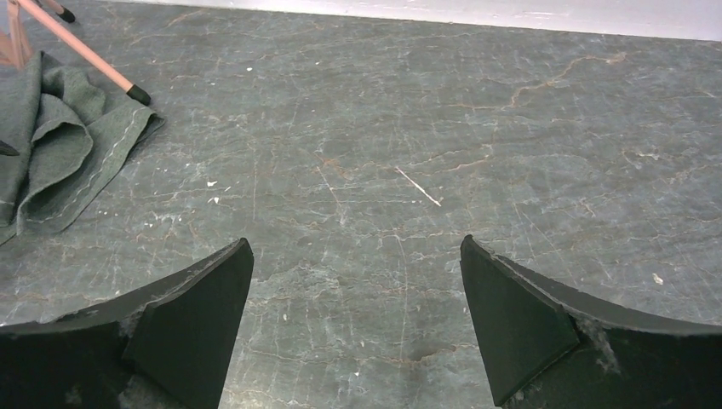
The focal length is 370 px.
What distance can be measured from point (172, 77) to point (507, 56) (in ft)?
1.556

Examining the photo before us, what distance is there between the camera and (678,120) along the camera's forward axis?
16.57 inches

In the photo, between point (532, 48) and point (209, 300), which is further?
point (532, 48)

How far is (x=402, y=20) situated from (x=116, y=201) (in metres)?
0.470

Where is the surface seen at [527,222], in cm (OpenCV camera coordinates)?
(16.6, 1.7, 36.2)

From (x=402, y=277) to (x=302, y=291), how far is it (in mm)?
93

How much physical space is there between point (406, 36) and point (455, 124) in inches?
7.53

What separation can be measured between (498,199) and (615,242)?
4.42 inches

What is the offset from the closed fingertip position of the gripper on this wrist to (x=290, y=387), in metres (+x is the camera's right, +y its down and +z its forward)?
(-0.054, 0.129, 0.146)

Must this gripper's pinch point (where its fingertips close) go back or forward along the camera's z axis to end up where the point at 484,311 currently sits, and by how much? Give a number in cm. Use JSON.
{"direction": "back", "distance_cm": 2.8}

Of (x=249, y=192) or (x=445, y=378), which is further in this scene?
(x=249, y=192)

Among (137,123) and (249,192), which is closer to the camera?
(249,192)

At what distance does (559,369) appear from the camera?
0.076m

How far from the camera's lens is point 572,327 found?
0.235ft

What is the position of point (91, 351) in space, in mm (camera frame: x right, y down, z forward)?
(-44, 24, 60)

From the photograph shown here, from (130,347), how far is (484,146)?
16.00 inches

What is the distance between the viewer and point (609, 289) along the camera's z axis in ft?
1.054

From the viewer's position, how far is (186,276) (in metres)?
0.102

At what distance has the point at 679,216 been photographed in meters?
0.356

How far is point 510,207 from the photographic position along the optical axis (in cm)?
37.3

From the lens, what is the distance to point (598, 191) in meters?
0.377

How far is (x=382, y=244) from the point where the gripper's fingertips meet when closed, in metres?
0.213

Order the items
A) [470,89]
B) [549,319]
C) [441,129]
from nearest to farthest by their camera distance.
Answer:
1. [549,319]
2. [441,129]
3. [470,89]

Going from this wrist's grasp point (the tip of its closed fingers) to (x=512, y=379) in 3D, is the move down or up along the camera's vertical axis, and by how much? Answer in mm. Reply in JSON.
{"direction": "down", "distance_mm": 31}

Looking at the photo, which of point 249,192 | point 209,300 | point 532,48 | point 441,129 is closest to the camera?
point 209,300

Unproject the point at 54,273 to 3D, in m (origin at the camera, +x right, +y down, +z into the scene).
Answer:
(-0.307, 0.068, 0.366)

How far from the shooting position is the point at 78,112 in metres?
0.466
